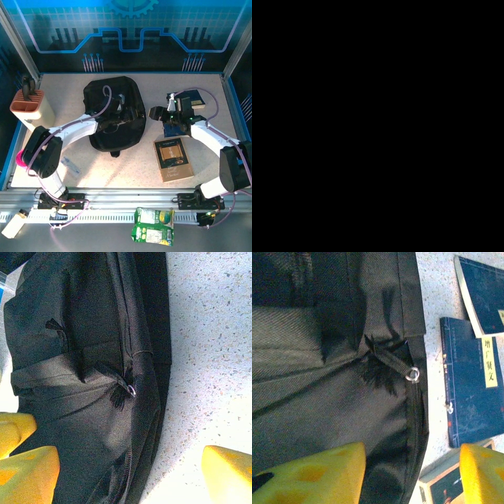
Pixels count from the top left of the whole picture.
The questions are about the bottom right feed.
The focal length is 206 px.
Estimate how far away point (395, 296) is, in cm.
16.5
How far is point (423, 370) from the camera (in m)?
0.180
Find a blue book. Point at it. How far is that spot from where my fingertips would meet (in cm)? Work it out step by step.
Where the fingertips would meet: pixel (412, 453), depth ≈ 9.3 cm
Blue book: pixel (473, 384), depth ≈ 31.2 cm
Ahead = object depth - fingertip depth = 31.2 - 9.3 = 21.9 cm
Right of the fingertips ≈ 9.5 cm
Down from the fingertips ≈ -2.5 cm
Total distance = √(ahead² + right² + down²) = √(21.9² + 9.5² + (-2.5)²) = 24.0 cm
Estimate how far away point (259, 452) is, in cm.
13.2
